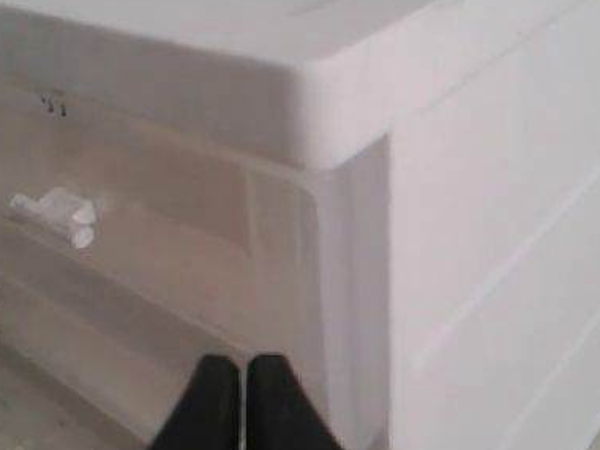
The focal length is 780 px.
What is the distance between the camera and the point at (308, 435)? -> 9.2 cm
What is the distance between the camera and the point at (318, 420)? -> 9.6 cm
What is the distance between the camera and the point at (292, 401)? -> 10.0 cm
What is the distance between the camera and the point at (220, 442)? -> 8.9 cm
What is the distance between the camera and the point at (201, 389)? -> 10.2 cm
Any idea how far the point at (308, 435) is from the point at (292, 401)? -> 0.8 cm
